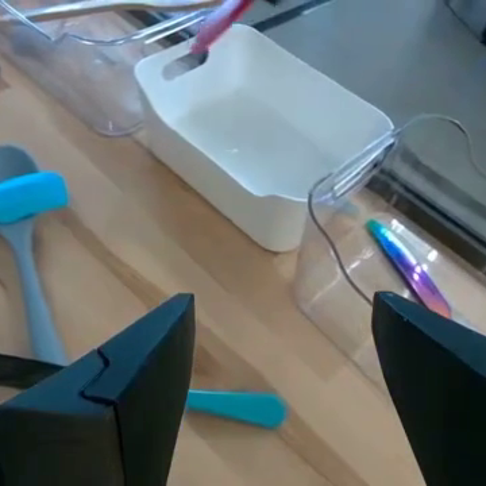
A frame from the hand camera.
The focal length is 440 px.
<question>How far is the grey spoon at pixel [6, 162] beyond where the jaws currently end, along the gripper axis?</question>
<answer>approximately 26.2 cm</answer>
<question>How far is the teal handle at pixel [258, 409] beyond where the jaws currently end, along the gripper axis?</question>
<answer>approximately 13.9 cm</answer>
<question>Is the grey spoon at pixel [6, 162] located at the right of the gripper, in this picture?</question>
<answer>no</answer>
